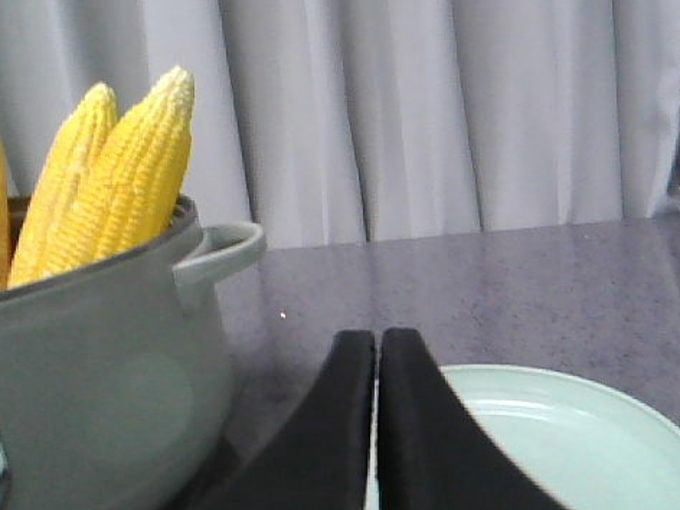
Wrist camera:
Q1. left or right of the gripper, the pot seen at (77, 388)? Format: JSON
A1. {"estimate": "left"}

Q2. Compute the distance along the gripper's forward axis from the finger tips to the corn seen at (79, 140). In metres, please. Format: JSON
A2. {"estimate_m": 0.32}

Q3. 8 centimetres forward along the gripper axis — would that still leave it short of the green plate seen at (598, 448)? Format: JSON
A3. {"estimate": true}

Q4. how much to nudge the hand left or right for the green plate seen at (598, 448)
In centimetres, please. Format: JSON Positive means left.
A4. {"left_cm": -11}

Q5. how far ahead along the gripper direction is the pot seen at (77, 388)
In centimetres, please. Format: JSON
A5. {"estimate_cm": 15}

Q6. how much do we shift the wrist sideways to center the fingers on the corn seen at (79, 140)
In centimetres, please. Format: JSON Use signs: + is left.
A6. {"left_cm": 18}

